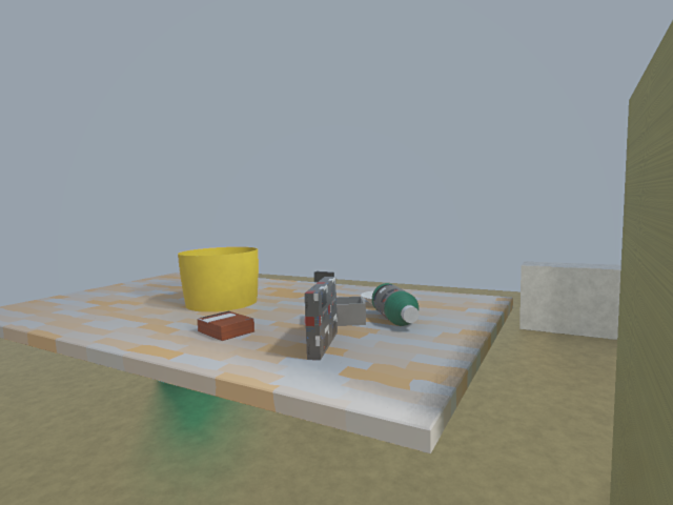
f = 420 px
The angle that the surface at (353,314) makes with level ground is 90 degrees.
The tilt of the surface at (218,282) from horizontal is 86 degrees.
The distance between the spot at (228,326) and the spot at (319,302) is 22.0 centimeters.
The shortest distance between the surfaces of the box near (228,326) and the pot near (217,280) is 11.1 centimeters.
